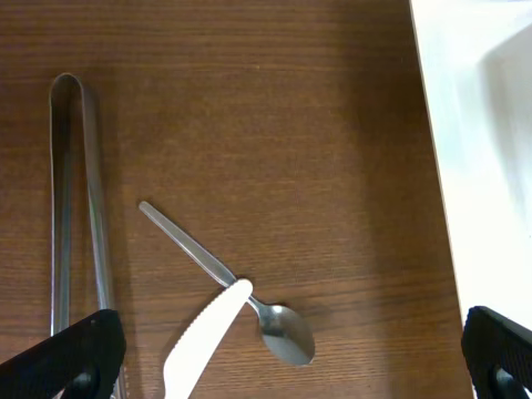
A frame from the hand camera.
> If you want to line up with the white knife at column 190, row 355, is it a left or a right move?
left
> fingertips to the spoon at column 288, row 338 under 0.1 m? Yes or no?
no
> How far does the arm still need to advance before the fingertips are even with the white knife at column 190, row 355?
8.3 cm
